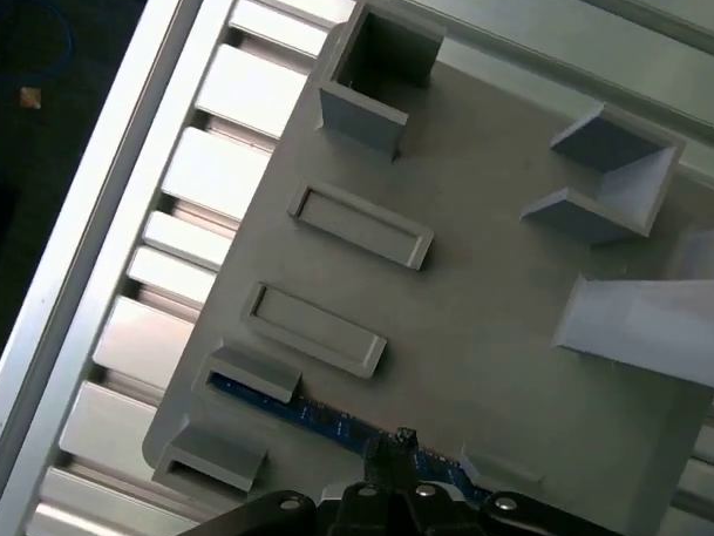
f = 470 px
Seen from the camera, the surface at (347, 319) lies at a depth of 195mm.
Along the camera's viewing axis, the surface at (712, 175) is 209mm out.
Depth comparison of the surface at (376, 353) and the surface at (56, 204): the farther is the surface at (56, 204).
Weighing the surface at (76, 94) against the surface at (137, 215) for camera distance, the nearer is the surface at (137, 215).
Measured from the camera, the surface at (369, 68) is 193mm away.
